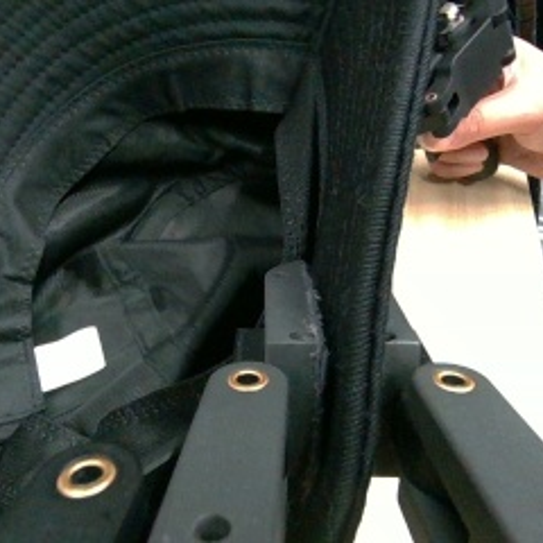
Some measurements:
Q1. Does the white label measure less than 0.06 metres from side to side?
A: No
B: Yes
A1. B

